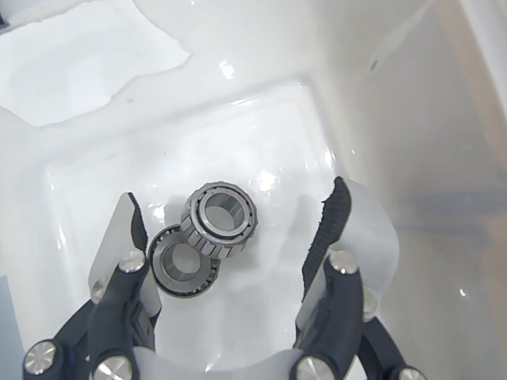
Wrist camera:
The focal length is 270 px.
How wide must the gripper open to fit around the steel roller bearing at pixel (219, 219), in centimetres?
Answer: Approximately 3.4 cm
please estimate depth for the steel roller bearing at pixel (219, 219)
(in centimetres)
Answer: Approximately 13.1 cm
